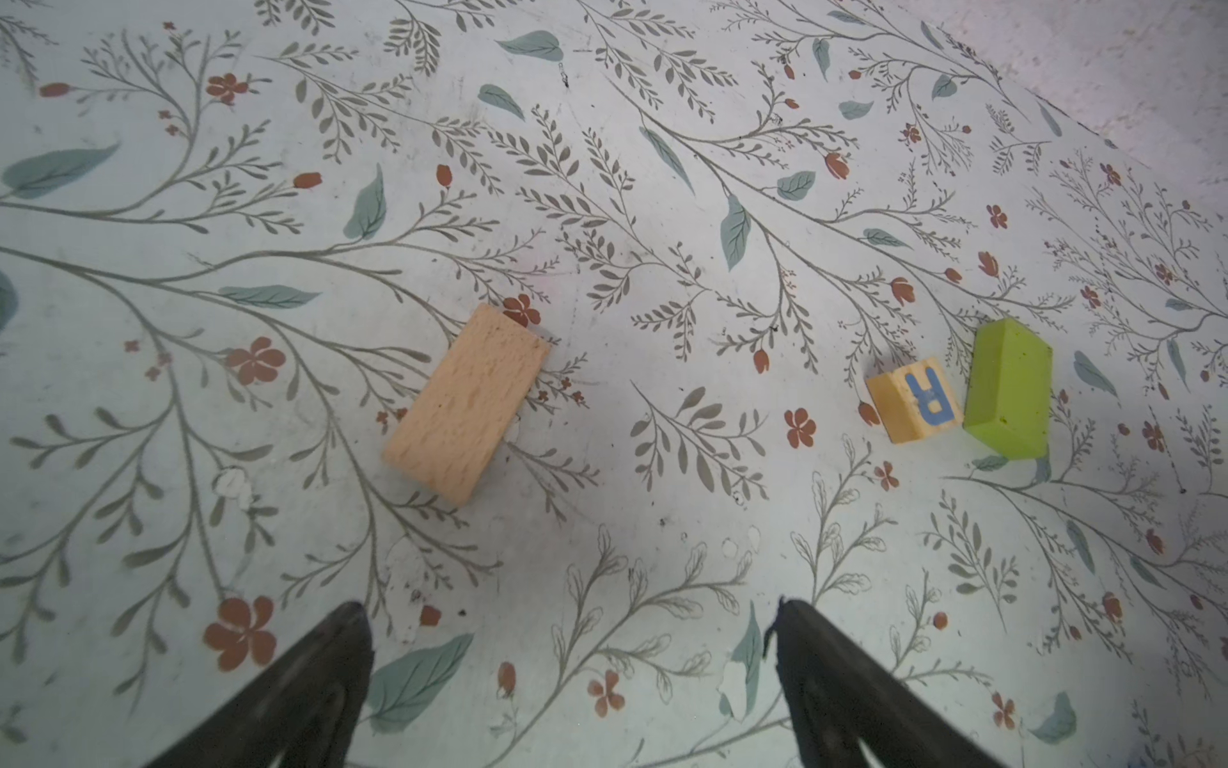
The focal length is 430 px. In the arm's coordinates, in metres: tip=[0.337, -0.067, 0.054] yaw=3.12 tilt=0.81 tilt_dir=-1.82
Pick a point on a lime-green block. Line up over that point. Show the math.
Lime-green block: pixel (1012, 358)
Going straight down, the gripper lands at: (536, 597)
Error right in the image ≈ 0.232 m
Error up in the image ≈ 0.093 m
Image right, in the arm's axes = (cos(yaw), sin(yaw)) = (cos(3.12), sin(3.12)) = (-1.000, 0.022)
Image up, in the arm's axes = (-sin(yaw), cos(yaw)) = (-0.022, -1.000)
Move = error right * image right + error up * image up = 0.232 * (-1.000, 0.022) + 0.093 * (-0.022, -1.000) = (-0.234, -0.088) m
Goal = tip + move = (0.337, -0.067) + (-0.234, -0.088) = (0.103, -0.155) m
Distance to move = sqrt((-0.234)^2 + (-0.088)^2) = 0.250 m
Lined up already (within 0.02 m)? 0.250 >= 0.02, so no
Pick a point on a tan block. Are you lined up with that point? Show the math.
Tan block: pixel (441, 446)
Going straight down, the gripper lands at: (536, 597)
Error right in the image ≈ -0.033 m
Error up in the image ≈ 0.044 m
Image right, in the arm's axes = (cos(yaw), sin(yaw)) = (cos(3.12), sin(3.12)) = (-1.000, 0.022)
Image up, in the arm's axes = (-sin(yaw), cos(yaw)) = (-0.022, -1.000)
Move = error right * image right + error up * image up = -0.033 * (-1.000, 0.022) + 0.044 * (-0.022, -1.000) = (0.032, -0.045) m
Goal = tip + move = (0.337, -0.067) + (0.032, -0.045) = (0.369, -0.112) m
Distance to move = sqrt(0.032^2 + (-0.045)^2) = 0.055 m
Lined up (within 0.02 m)? 0.055 >= 0.02, so no
